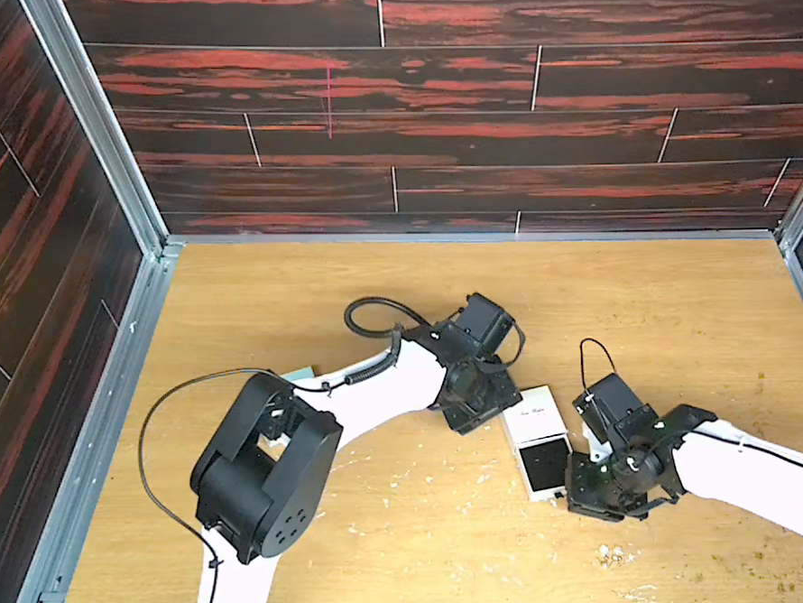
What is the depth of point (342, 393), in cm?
57.4
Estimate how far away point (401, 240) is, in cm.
121.6
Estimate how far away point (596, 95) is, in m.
1.014
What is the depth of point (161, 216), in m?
1.217
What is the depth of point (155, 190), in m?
1.177
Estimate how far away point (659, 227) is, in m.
1.236
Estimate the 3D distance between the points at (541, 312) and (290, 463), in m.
0.676
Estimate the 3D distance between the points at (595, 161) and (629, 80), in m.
0.151
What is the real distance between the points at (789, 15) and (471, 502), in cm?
80.3
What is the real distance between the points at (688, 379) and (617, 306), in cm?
17.2
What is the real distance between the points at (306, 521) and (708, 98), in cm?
86.3
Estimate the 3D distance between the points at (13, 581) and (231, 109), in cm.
72.3
